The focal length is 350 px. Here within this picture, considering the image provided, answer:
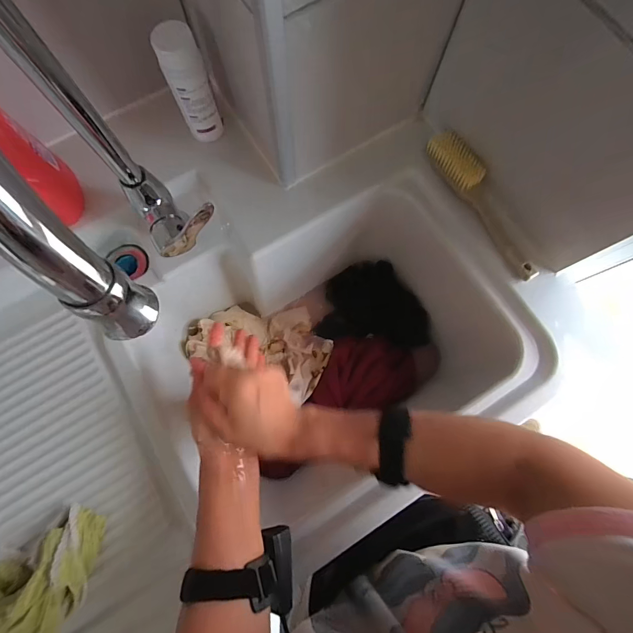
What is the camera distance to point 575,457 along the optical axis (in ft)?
0.79

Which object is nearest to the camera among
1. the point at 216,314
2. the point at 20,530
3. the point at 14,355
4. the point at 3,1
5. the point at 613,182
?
the point at 3,1

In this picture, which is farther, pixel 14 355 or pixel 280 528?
pixel 14 355

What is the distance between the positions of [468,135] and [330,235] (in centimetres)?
22.6

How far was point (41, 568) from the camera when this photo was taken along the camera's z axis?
0.36m

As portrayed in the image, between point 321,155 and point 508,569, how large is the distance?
0.48 meters

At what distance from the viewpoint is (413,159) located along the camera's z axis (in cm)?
50.2

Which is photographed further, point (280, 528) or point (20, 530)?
point (20, 530)

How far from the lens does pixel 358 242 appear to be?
591 millimetres

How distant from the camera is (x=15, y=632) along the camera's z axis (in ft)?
1.14

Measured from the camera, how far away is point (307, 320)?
643 millimetres

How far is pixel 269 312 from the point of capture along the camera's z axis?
2.091 feet

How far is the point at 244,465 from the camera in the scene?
34.9cm

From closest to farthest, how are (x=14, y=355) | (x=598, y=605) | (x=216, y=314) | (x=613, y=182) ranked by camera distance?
1. (x=598, y=605)
2. (x=613, y=182)
3. (x=14, y=355)
4. (x=216, y=314)

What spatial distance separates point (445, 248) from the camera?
0.50 m

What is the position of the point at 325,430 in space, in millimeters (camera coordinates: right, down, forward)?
(9, 108, 331)

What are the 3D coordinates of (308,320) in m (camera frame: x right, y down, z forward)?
(-0.014, 0.007, 0.643)

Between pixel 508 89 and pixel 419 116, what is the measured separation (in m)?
0.12

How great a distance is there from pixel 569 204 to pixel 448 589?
1.367 ft

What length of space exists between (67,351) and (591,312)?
1.19 metres

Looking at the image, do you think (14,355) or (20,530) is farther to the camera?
(14,355)

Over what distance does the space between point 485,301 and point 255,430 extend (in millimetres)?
348

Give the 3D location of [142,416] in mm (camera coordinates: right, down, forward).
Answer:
(-217, 124, 436)
